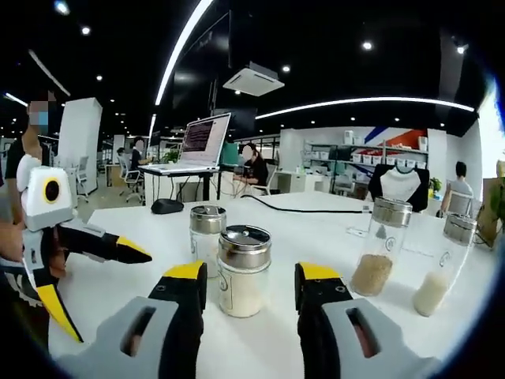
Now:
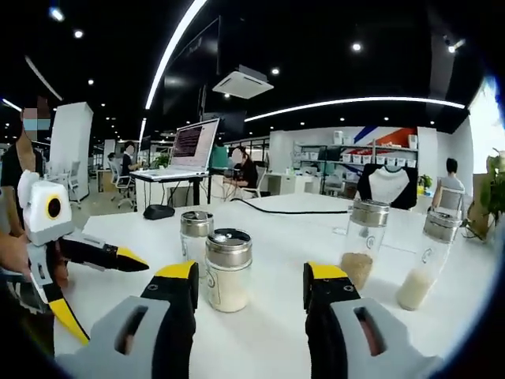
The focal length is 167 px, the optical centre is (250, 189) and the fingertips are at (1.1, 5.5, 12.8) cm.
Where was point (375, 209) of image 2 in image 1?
[398, 208]
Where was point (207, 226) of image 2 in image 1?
[219, 222]
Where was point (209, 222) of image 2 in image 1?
[221, 218]
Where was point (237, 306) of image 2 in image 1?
[250, 311]
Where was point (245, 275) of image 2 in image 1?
[261, 278]
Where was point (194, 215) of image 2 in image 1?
[204, 210]
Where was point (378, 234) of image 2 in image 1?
[399, 235]
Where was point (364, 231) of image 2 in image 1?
[381, 232]
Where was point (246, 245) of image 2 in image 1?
[265, 245]
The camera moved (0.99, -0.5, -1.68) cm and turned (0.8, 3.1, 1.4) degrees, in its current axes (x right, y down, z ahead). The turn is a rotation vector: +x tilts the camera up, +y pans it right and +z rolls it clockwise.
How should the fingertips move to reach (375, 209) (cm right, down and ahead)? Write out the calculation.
Same point in image 1: (398, 208)
Lens distortion: too large to triangulate
Depth ≈ 15.0 cm
Right of the camera ≈ 14.2 cm
Down from the camera ≈ 2.3 cm
Offset = (right, down, depth) − fingertips = (14.2, 2.3, 15.0) − (1.1, 5.5, 12.8) = (13.1, -3.2, 2.2) cm
Between the fingers? no
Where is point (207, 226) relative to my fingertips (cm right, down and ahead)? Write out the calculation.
Same point in image 1: (219, 222)
Lens distortion: small
Without the rotation = (219, 222) rotated by (-0.8, -3.1, -1.4) degrees = (210, 226)
Disparity in x = 210 − 207 = 3 px, too small to triangulate
Depth ≈ 19.7 cm
Right of the camera ≈ -5.4 cm
Down from the camera ≈ 4.5 cm
Offset = (right, down, depth) − fingertips = (-5.4, 4.5, 19.7) − (1.1, 5.5, 12.8) = (-6.5, -1.0, 6.9) cm
Between the fingers? no
